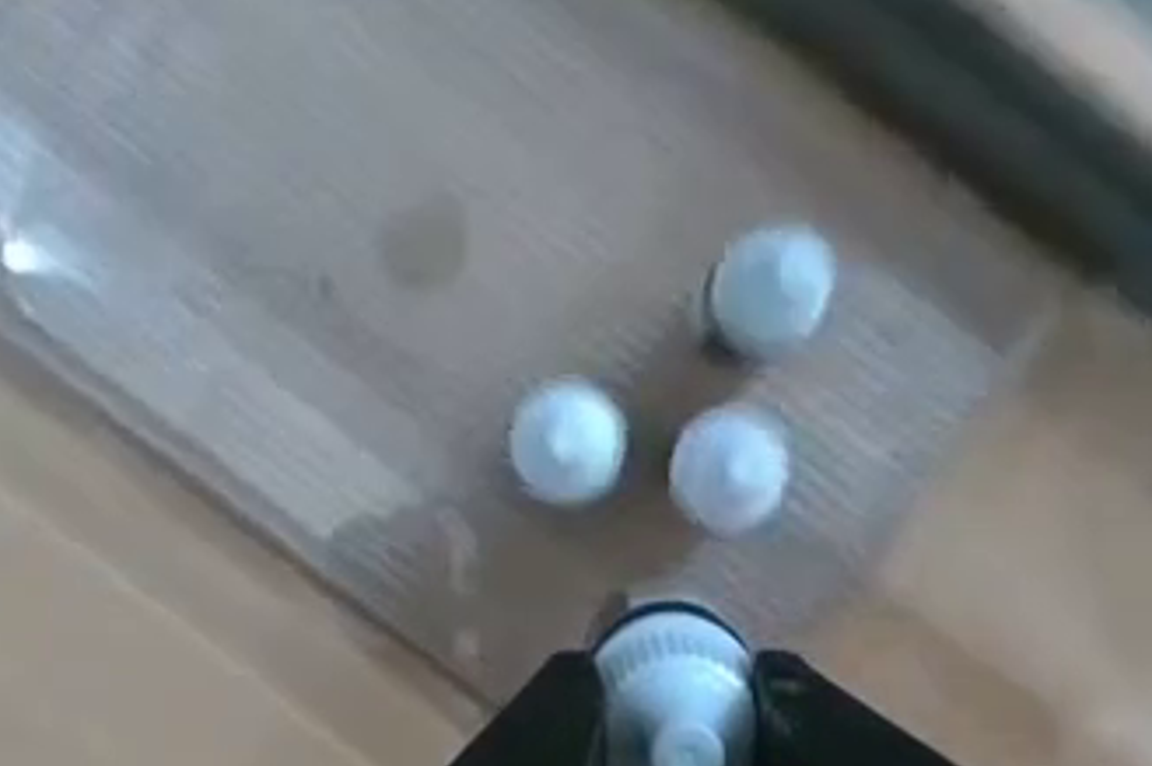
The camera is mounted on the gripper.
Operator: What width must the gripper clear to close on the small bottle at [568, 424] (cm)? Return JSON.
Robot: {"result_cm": 2.1}
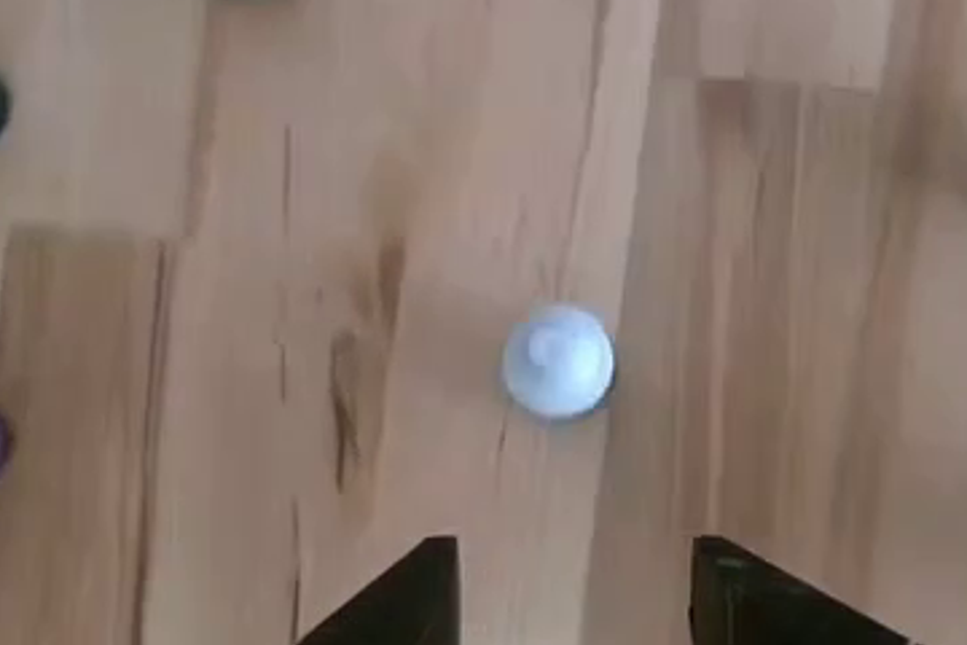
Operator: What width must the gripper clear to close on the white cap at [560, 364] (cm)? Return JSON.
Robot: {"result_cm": 1.8}
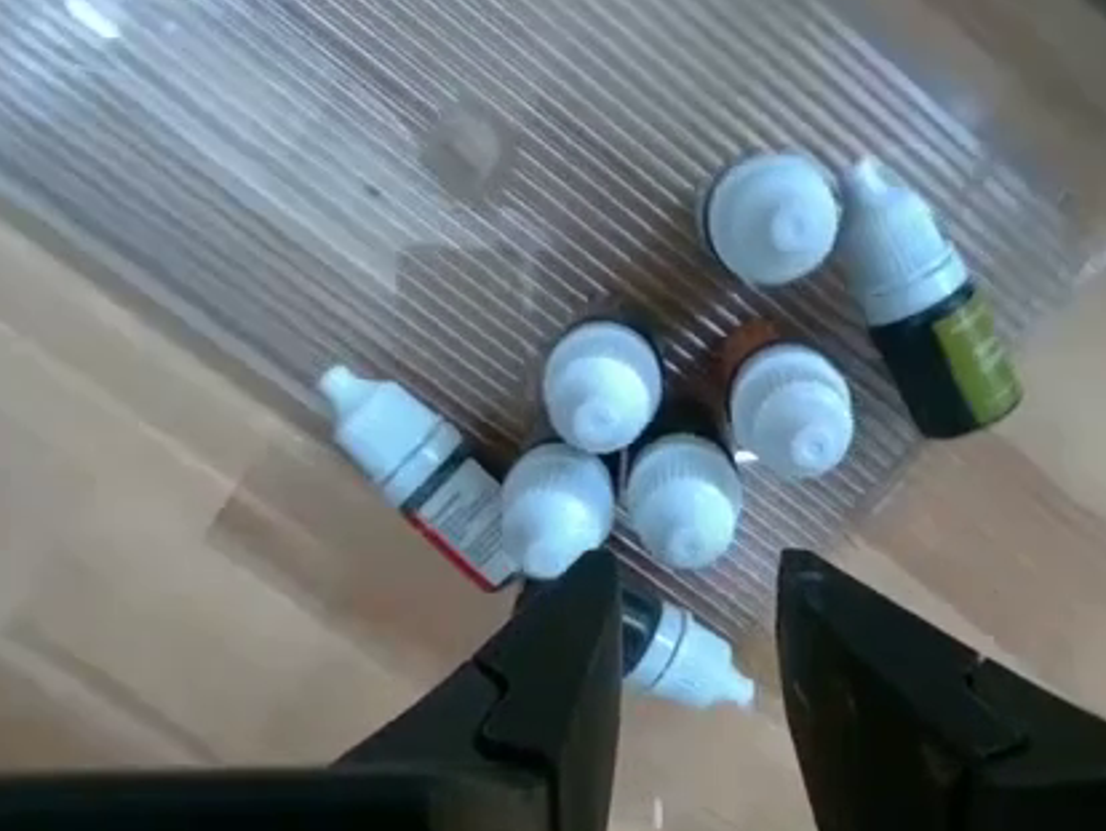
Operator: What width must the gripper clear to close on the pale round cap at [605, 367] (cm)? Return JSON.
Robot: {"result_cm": 1.7}
